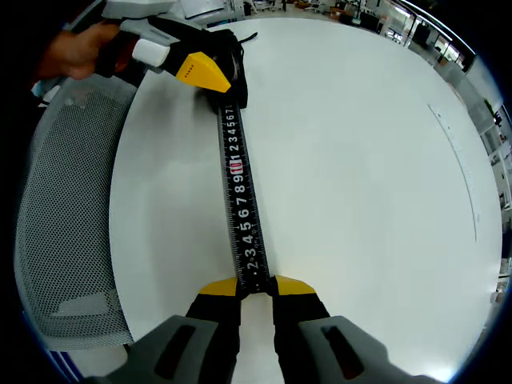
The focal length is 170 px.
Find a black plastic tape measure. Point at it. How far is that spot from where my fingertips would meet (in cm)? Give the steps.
Where the fingertips would meet: at (263, 275), depth ≈ 12.5 cm
Black plastic tape measure: at (248, 246), depth ≈ 11.5 cm
Forward = object depth - fingertip depth = 11.5 - 12.5 = -1.0 cm
Right of the fingertips ≈ -1.1 cm
Down from the fingertips ≈ -2.8 cm
Straight-line distance = √(forward² + right² + down²) = √((-1.0)² + (-1.1)² + (-2.8)²) = 3.2 cm
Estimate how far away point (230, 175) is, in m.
0.129
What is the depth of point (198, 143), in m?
0.162
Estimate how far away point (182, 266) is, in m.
0.131
